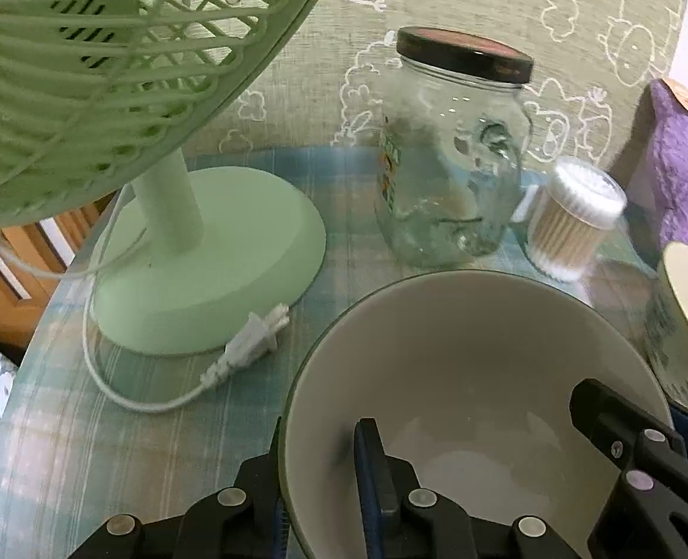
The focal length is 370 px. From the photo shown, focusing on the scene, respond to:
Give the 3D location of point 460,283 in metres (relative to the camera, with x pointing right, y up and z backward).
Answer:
(0.040, -0.001, -0.120)

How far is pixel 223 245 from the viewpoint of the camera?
0.213 metres

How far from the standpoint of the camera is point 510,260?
0.800ft

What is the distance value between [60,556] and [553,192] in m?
0.354

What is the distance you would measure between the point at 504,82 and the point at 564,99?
7.41 inches

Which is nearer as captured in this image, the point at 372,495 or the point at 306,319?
the point at 372,495

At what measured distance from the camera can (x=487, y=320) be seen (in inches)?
4.93

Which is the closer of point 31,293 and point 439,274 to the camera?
point 439,274

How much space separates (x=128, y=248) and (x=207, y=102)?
0.508 feet

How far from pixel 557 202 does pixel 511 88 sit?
3.60 inches

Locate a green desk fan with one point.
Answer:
(95, 38)

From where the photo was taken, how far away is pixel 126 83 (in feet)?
0.218

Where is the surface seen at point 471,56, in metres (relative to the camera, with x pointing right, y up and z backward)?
(0.057, 0.102, -0.135)

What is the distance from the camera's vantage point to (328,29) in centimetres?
23.5

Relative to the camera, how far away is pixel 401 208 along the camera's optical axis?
0.208 m

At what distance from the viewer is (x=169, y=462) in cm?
14.3

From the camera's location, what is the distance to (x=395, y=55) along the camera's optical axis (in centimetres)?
25.1

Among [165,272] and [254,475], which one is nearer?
[254,475]
